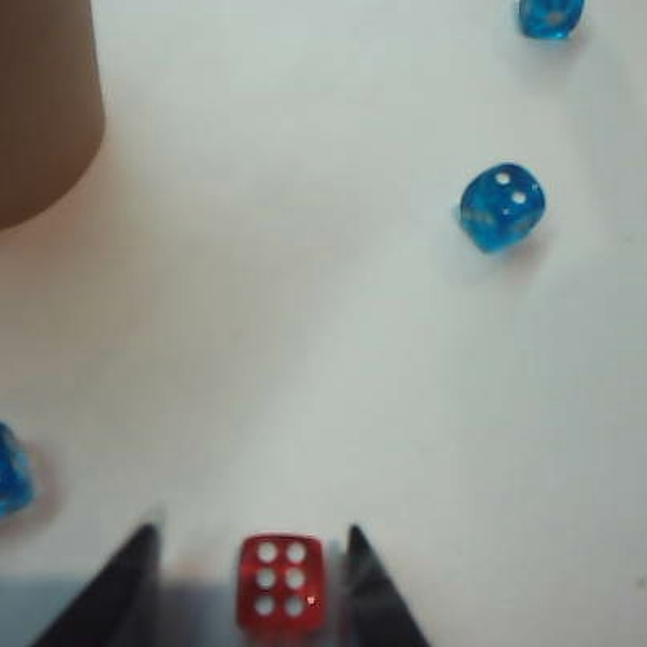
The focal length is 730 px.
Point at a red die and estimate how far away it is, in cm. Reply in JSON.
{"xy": [280, 597], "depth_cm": 9.8}
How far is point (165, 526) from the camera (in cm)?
11.2
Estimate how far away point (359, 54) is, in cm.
16.5
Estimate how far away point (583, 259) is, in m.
0.141
